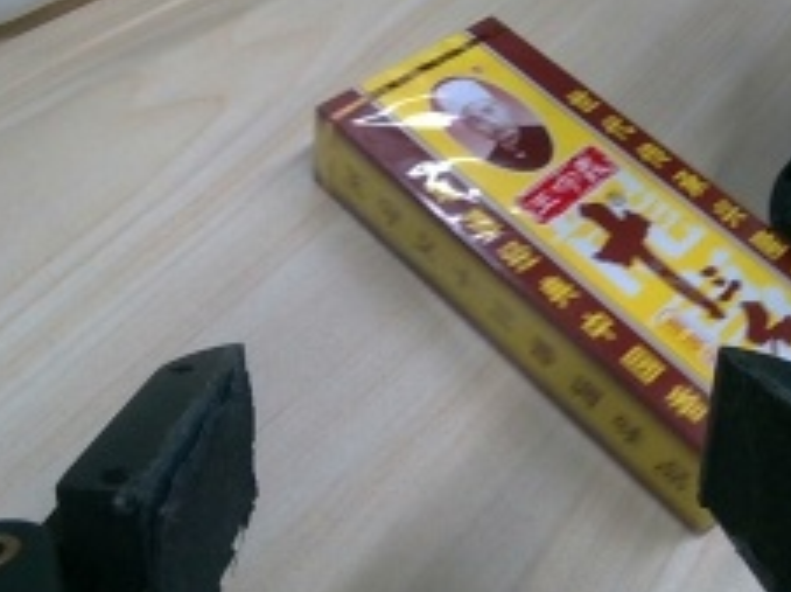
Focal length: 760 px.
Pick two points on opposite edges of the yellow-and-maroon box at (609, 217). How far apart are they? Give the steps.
Real size ≈ 6.0 cm
Endpoints: (495, 341), (671, 151)
Apparent size = sqrt((671 - 495)^2 + (341 - 151)^2) = 259 px
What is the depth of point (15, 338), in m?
0.154
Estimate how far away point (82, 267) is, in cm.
16.4
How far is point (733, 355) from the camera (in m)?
0.093
